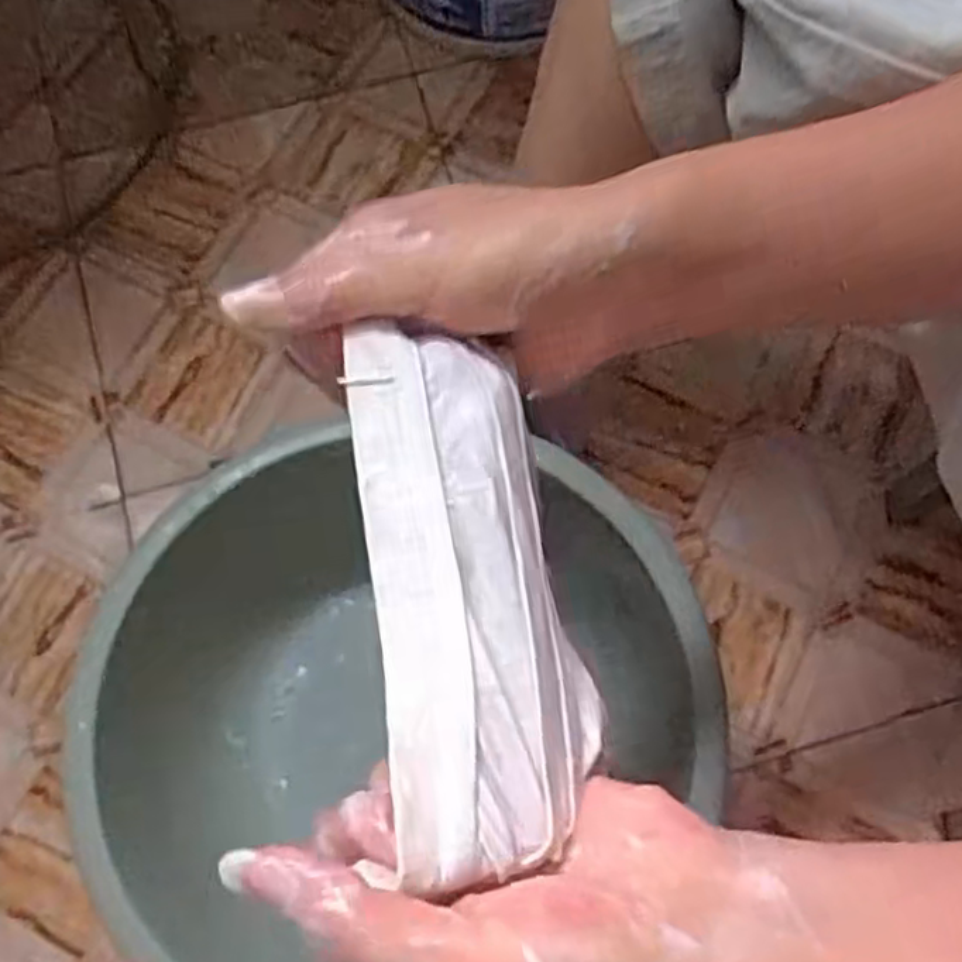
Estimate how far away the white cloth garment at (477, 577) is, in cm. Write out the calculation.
Endpoints: (444, 335), (502, 883)
Physical size: about 16.1 cm
Size in pixels = sqrt((502 - 444)^2 + (883 - 335)^2) = 551 px
Focal length: about 940 px
Distance = focal length * physical size / size in pixels = 940 * 16.1 / 551 = 27.5 cm
